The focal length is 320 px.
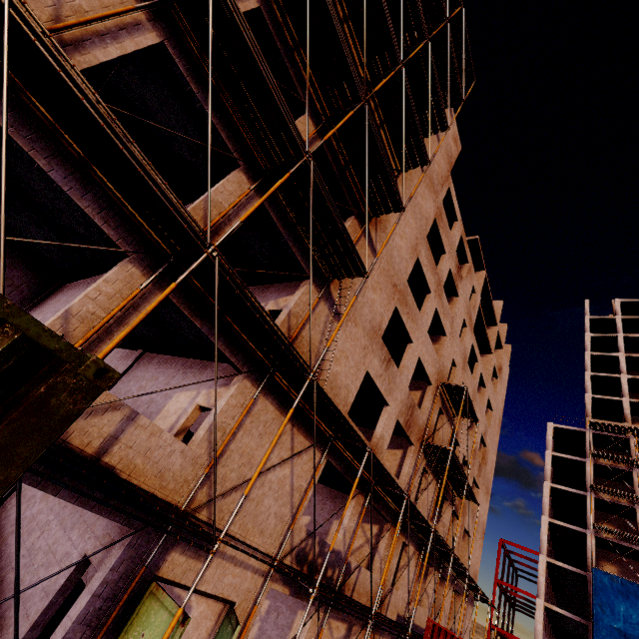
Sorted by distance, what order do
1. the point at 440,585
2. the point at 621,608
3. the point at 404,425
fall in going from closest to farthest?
1. the point at 404,425
2. the point at 440,585
3. the point at 621,608

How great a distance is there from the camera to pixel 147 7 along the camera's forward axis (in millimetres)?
6625

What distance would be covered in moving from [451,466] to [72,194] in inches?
831

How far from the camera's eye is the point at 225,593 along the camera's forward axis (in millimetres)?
8258

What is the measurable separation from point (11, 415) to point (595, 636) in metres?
46.0

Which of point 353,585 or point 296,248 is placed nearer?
point 296,248

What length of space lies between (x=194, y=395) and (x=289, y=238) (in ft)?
18.9

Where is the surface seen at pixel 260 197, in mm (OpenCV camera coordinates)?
(-1713, -3526, 9211)

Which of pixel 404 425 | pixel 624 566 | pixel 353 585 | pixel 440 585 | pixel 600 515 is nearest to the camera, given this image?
pixel 353 585

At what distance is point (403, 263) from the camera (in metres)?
16.6

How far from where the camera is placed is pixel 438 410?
21.3 metres

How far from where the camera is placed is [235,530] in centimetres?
850

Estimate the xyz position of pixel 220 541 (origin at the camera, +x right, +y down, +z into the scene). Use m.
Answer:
(-1.91, 4.28, 6.15)

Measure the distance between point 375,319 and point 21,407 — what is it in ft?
44.4

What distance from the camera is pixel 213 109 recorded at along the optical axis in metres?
8.05

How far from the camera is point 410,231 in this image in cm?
1730

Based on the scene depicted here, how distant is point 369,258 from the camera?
1395cm

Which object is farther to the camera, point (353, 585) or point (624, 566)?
point (624, 566)

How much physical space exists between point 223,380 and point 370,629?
1281cm

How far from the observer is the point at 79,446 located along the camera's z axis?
232 inches

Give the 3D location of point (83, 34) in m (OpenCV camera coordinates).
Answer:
(-4.41, -5.32, 5.96)

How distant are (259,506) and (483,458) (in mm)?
28295
